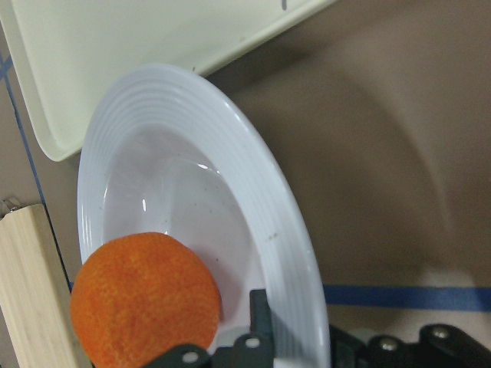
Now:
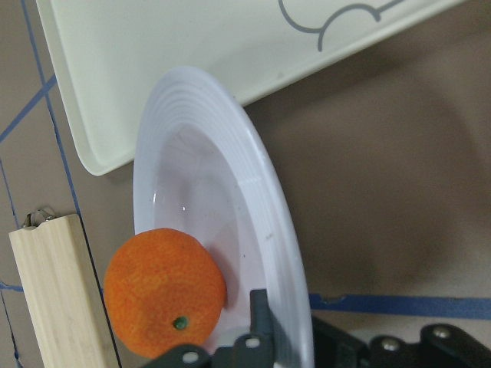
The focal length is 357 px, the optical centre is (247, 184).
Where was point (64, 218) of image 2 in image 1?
[28, 209]
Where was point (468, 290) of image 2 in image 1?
[450, 279]
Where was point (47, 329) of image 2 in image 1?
[19, 325]
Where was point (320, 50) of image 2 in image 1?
[284, 9]
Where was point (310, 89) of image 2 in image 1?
[275, 54]
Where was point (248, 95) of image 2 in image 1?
[208, 64]
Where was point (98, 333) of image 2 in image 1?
[68, 328]
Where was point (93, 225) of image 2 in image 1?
[58, 215]
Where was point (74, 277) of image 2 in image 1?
[40, 270]
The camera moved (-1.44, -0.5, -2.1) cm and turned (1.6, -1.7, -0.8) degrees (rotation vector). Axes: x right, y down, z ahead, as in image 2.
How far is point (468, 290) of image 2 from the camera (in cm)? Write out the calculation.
Match in image 1: (450, 279)
Lens distortion: small
With the camera's turn undone = (450, 279) rotated by (-1.6, 1.7, 0.8) degrees = (465, 295)
Shift in y = 295 − 290 = 5 px, too small to triangulate
Depth by eye ≈ 15.3 cm
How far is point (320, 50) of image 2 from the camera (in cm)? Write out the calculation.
Match in image 1: (284, 9)
Lens distortion: small
With the camera's turn undone = (284, 9) rotated by (-1.6, 1.7, 0.8) degrees = (297, 21)
Shift in y = 21 − 50 = -29 px
Pixels from centre = 21 − 184 = -163 px
Depth = (focal length × move down − pixels from centre × move ahead) / shift = (357 × (-0.5) − (-163) × (-2.1)) / (-29) = (-178.5 − 342.3) / (-29) = -520.8 / (-29) = 18.0 cm
